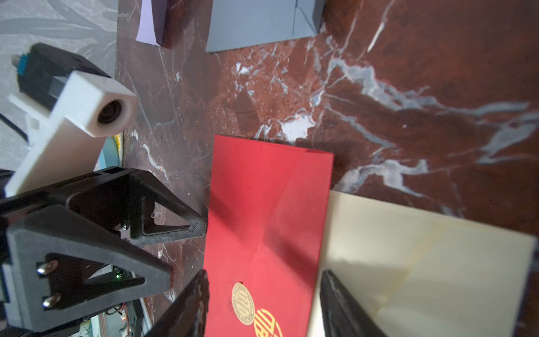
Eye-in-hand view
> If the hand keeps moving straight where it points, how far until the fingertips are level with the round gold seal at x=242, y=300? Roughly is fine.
2 centimeters
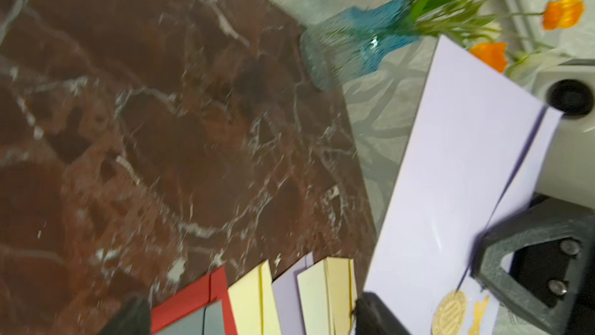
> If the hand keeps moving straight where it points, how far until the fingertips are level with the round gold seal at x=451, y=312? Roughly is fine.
4 centimeters
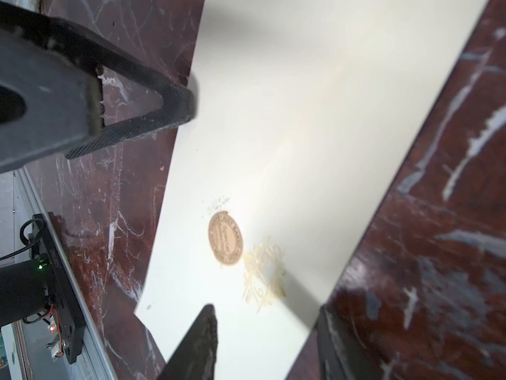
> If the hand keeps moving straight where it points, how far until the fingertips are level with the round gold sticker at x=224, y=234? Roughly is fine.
4 centimeters
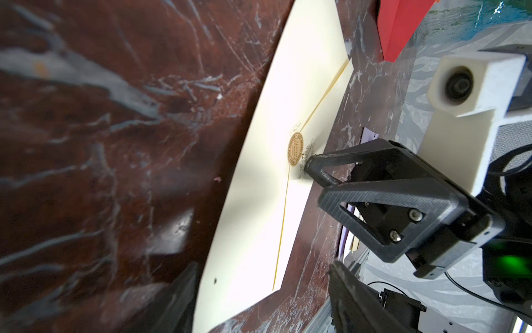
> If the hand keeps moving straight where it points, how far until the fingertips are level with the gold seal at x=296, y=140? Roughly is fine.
8 centimeters
